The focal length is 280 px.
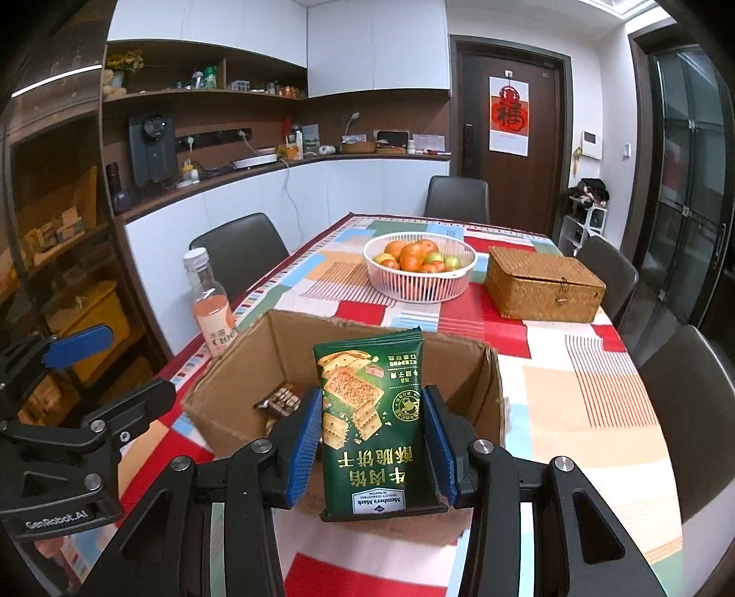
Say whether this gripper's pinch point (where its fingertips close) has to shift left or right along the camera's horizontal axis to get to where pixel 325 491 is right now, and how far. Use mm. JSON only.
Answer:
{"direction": "left", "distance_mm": 20}

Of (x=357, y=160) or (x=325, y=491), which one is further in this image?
(x=357, y=160)

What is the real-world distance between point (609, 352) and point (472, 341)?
1.378ft

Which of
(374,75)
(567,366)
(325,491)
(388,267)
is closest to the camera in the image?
(325,491)

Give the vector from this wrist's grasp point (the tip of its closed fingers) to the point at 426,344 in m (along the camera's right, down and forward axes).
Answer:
(0.048, -0.011, 0.122)

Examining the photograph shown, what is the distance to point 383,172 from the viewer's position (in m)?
1.81

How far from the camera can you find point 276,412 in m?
0.28

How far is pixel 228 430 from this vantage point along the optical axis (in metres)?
0.16

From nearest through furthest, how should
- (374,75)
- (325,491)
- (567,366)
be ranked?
(325,491) → (567,366) → (374,75)

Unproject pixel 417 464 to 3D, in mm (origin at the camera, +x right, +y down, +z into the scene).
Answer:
(18, 58, 100)

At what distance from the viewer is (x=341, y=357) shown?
126 mm

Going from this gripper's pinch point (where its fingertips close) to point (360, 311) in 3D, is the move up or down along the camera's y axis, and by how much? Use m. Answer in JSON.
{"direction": "up", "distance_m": 0.046}

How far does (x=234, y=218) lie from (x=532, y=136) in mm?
2250

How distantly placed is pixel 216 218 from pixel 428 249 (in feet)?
3.02

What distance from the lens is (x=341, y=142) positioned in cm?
199.5

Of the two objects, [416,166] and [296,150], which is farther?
[416,166]

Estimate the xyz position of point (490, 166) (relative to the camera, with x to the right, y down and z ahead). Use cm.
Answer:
(97.5, -123.2, 195.3)

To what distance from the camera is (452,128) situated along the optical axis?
172.7cm

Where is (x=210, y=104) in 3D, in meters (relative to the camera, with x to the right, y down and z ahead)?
(-0.963, -1.264, 1.122)

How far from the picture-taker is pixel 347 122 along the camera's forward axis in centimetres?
187.9

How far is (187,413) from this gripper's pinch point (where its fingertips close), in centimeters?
15.8

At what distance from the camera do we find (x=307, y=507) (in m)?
0.21

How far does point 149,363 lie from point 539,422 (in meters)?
1.37

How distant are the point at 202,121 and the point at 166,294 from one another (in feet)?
3.63

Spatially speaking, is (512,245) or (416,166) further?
(416,166)

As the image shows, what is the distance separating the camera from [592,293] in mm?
458

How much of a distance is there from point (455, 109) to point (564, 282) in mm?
1912
